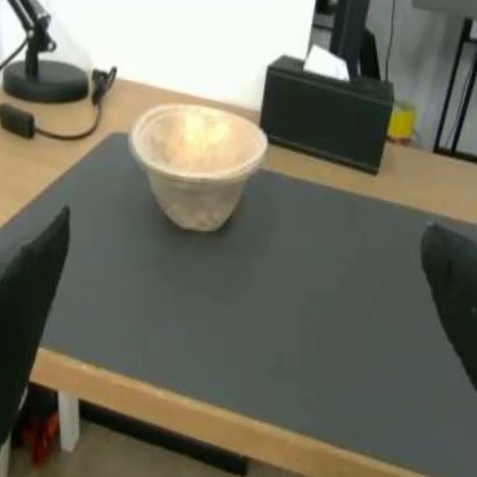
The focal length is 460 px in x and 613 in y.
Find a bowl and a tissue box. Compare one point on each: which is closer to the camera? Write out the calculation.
Bowl: at (198, 155), depth ≈ 57.3 cm
Tissue box: at (323, 117), depth ≈ 72.0 cm
Depths: 57.3 < 72.0
Closer: bowl
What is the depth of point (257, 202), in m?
0.584
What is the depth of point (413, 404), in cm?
35.6
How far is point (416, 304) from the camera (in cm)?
45.7
